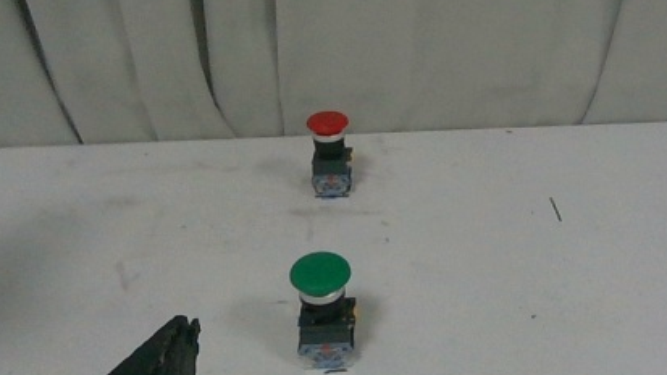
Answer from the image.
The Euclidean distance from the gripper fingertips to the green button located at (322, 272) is 0.308 metres.
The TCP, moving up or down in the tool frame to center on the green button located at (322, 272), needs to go 0.185 metres down.
